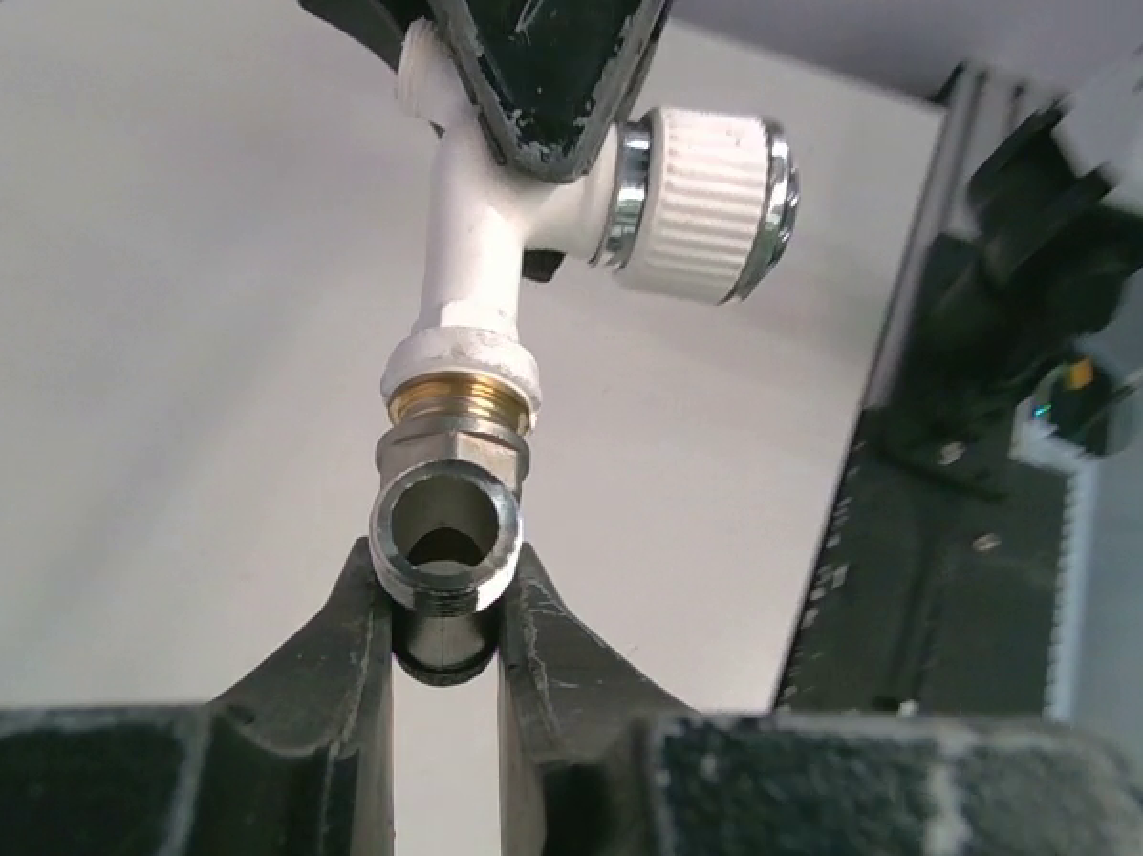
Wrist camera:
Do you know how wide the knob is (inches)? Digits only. 1.4
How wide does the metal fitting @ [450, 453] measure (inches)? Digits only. 0.8
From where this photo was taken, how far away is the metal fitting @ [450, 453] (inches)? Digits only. 4.9
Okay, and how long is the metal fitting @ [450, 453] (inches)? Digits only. 2.0
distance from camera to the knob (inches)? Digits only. 6.2
